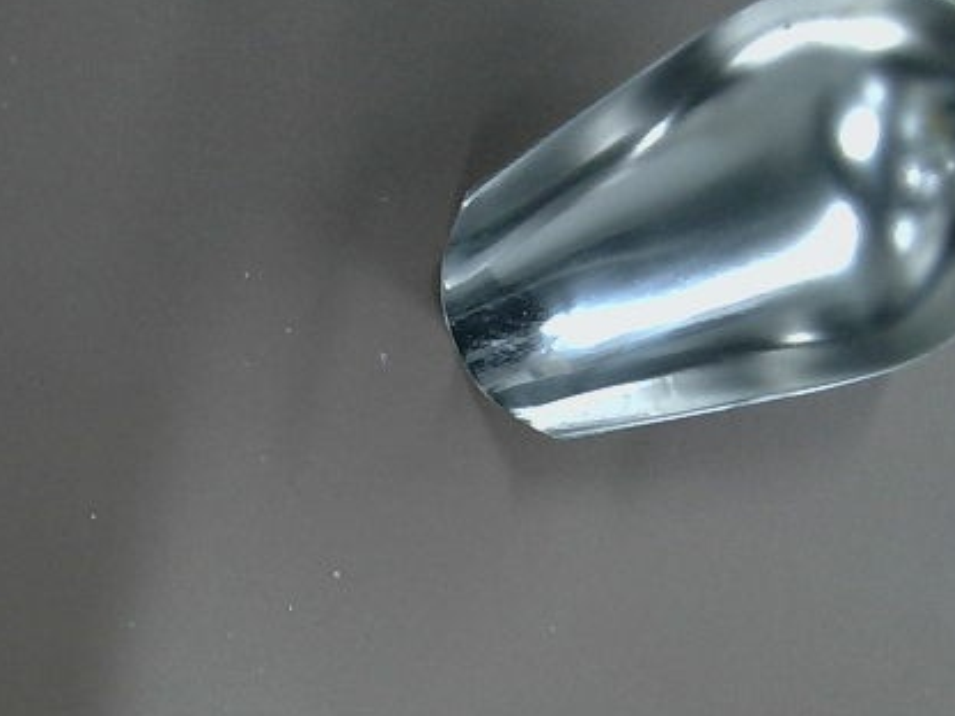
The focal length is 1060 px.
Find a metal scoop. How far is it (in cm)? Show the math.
Position in the image: (806, 196)
Endpoints: (692, 42), (868, 375)
Size in the image = √((868 − 692)² + (375 − 42)²) = 377 px
Physical size ≈ 9.7 cm
Distance from the camera = focal length × physical size ÷ size in the image = 1060 × 9.7 ÷ 377 = 27.3 cm
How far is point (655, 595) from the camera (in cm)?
30.9
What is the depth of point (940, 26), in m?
0.255
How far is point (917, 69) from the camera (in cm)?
26.6
